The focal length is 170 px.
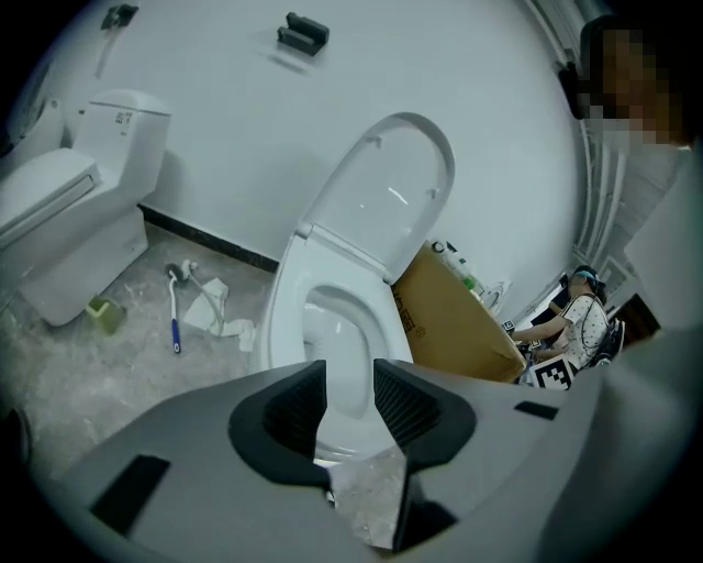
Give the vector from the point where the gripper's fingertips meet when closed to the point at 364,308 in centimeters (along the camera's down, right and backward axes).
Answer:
(3.0, 3.3, -37.9)

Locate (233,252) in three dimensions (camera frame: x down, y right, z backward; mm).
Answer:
(-158, -655, -812)

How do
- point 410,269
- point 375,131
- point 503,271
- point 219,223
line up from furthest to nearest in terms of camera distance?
point 503,271 → point 219,223 → point 410,269 → point 375,131

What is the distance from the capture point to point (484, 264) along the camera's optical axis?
117.3 cm

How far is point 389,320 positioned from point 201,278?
2.751 feet

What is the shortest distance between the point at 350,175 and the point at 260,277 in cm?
73.5

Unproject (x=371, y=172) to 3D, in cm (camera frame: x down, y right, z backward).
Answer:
(-32.7, 6.5, -44.6)

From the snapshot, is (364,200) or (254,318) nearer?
(364,200)

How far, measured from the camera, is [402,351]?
39.2 centimetres

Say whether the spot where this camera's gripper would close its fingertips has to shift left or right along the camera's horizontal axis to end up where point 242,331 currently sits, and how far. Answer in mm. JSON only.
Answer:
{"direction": "left", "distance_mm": 457}

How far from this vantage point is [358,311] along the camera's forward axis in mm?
512

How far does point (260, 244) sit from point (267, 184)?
31.2 centimetres

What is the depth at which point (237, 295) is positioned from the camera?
2.324ft

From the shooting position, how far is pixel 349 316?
54.0 centimetres

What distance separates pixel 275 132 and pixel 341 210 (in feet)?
1.494

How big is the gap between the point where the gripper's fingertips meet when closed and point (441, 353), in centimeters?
40.9

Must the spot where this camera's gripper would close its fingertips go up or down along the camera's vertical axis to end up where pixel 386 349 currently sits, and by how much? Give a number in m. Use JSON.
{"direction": "down", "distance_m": 0.124}

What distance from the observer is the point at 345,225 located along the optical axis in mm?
514

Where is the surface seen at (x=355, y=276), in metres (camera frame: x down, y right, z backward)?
(-0.012, 0.015, -0.503)

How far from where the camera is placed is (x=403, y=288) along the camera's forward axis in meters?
0.595

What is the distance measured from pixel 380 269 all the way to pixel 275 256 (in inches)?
23.50

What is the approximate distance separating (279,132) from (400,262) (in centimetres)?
69.8

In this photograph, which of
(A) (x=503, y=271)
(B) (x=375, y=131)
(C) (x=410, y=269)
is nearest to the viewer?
(B) (x=375, y=131)

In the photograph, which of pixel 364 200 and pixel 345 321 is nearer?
pixel 364 200

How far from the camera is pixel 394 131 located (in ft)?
1.283

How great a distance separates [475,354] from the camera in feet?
1.080
